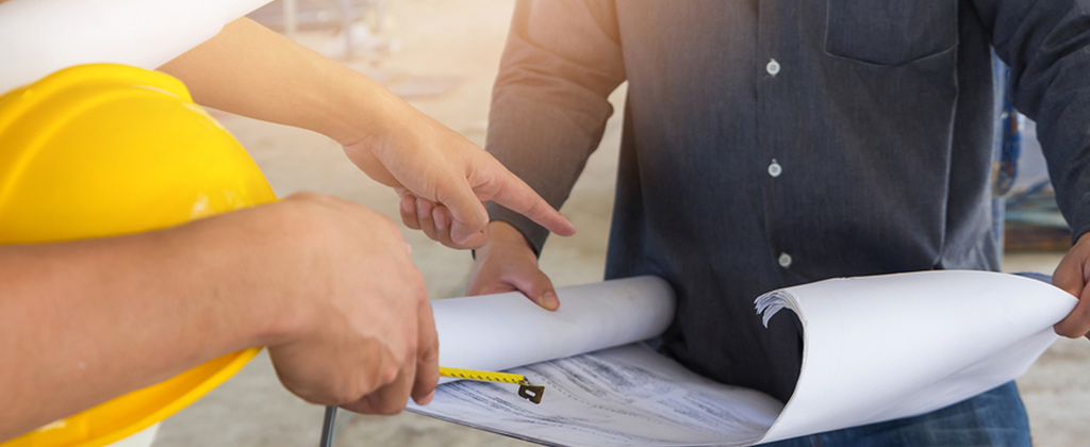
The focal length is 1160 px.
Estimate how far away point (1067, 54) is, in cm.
99.0
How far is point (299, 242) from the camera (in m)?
0.580
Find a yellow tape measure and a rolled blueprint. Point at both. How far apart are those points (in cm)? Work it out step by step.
Yellow tape measure: at (500, 377), depth ≈ 92.1 cm
Rolled blueprint: at (549, 330), depth ≈ 100.8 cm
Offset across the image ≈ 4.9 cm
Depth offset = 100.8 − 92.1 = 8.7 cm
Straight-line distance = √(offset across the image² + depth offset²) = √(4.9² + 8.7²) = 10.0 cm
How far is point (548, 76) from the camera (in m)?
1.227
